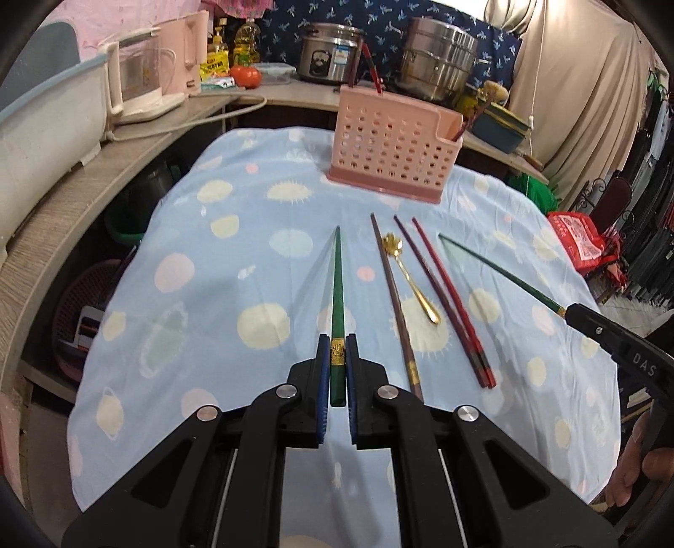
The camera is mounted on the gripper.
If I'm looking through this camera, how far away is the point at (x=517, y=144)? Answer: 66.5cm.
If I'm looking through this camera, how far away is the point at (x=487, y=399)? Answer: 19.6cm.
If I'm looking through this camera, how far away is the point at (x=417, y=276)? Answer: 28.1cm.
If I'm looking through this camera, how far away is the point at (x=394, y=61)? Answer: 90.8cm.
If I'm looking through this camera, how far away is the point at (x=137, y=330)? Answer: 18.0cm.
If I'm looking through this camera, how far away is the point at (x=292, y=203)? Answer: 32.5cm.
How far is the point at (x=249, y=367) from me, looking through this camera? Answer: 18.8cm.
